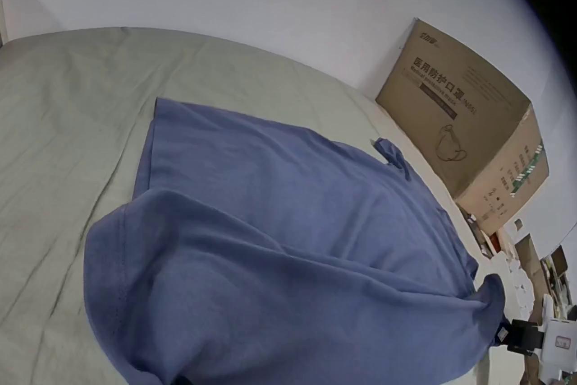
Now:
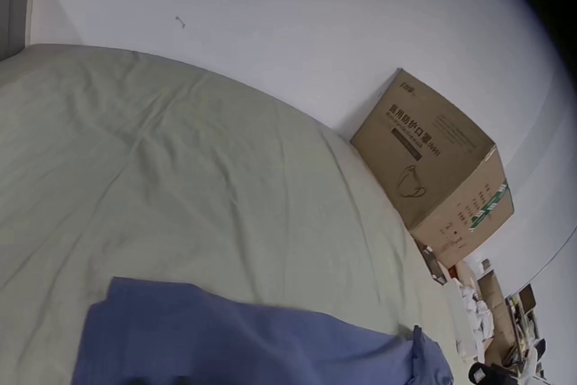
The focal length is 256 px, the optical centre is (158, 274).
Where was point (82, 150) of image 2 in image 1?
[60, 150]
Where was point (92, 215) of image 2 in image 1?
[76, 250]
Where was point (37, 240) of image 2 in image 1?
[3, 301]
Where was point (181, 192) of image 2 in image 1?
[204, 191]
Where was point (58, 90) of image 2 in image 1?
[33, 81]
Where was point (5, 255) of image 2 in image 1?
out of view
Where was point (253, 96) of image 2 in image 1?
[265, 57]
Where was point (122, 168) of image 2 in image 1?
[116, 166]
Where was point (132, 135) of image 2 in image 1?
[127, 118]
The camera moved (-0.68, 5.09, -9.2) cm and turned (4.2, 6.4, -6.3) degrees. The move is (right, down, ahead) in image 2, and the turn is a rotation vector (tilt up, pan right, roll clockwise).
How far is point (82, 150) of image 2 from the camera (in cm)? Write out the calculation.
Match in image 1: (60, 150)
Lens distortion: too large to triangulate
Depth by eye ≈ 32.3 cm
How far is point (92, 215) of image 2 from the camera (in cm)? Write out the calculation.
Match in image 1: (76, 250)
Lens distortion: small
Corrected for the turn = (76, 250) rotated by (-4.2, -6.4, 6.3) degrees = (46, 257)
Shift in x = 46 − 92 = -46 px
Pixels from centre = 46 − 158 = -112 px
Depth = (focal length × move right − pixels from centre × move ahead) ÷ shift = (256 × (-0.68) − (-112) × (-9.2)) ÷ (-46) = (-174.08 − 1030.4) ÷ (-46) = -1204.48 ÷ (-46) = 26.2 cm
